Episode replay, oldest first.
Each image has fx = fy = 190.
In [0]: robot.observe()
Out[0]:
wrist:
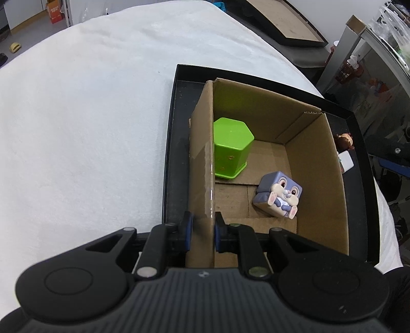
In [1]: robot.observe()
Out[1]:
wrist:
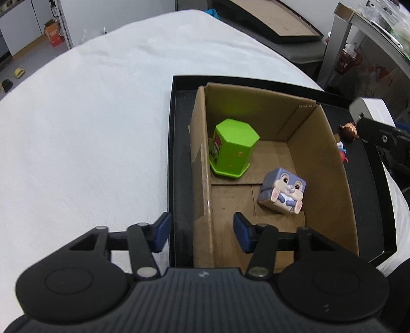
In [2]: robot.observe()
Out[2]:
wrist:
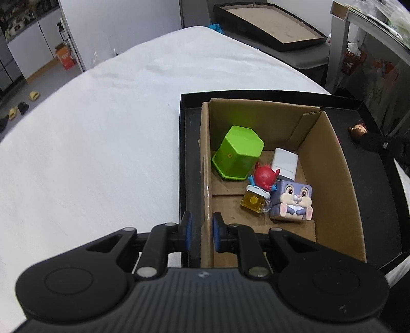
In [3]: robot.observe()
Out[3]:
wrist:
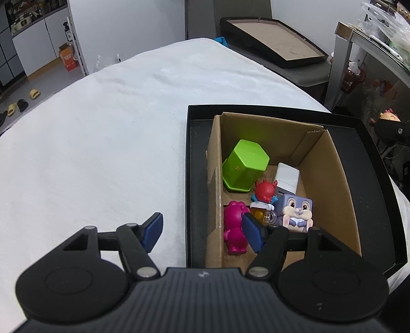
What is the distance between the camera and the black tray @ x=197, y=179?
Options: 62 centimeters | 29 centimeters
29 centimeters
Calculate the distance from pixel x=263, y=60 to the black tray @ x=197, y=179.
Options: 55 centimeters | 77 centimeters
55 centimeters
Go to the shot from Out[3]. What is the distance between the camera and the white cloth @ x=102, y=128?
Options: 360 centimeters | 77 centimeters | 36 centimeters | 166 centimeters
36 centimeters
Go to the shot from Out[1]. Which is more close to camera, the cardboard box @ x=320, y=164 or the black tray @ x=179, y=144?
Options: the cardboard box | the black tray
the cardboard box
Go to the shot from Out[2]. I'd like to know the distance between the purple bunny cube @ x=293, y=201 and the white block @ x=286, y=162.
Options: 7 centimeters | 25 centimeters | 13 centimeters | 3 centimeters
7 centimeters
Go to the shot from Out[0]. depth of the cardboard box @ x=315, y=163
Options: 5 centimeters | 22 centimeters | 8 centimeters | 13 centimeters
22 centimeters
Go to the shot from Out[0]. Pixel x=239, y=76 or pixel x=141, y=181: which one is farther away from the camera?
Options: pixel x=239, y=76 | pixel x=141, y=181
pixel x=239, y=76
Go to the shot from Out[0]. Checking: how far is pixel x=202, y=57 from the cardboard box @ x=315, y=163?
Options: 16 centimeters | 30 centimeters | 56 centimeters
30 centimeters
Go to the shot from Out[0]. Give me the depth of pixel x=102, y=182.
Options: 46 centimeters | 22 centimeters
22 centimeters
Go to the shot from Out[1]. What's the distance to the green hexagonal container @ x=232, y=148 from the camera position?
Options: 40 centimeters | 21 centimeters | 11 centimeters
21 centimeters
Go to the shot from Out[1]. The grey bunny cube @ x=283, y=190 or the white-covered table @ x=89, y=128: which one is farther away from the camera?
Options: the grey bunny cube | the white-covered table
the white-covered table
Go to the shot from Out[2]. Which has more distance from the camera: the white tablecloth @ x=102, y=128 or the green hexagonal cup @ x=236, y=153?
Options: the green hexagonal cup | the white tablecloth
the white tablecloth
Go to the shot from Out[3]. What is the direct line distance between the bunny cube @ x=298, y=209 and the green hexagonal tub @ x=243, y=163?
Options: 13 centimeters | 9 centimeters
9 centimeters
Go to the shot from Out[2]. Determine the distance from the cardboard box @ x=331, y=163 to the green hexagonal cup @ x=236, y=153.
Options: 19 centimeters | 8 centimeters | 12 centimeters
12 centimeters
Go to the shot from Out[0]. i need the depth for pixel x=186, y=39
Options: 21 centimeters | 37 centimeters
37 centimeters
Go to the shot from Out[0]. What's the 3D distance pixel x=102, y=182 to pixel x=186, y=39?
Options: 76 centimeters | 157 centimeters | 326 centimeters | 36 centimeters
36 centimeters
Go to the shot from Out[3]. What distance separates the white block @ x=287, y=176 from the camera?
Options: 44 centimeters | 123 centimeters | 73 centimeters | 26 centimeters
26 centimeters
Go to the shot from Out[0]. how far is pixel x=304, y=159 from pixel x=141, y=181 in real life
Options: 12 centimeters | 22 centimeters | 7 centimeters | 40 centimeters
22 centimeters
